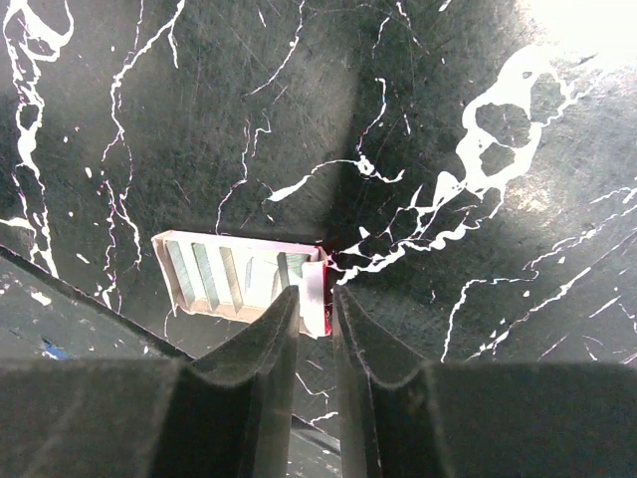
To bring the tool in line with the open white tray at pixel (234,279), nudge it left.
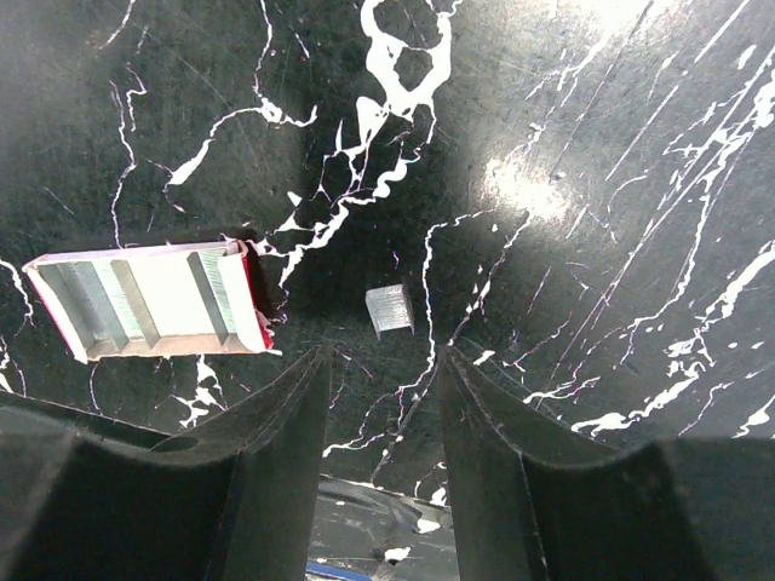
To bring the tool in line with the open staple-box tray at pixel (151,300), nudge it left.
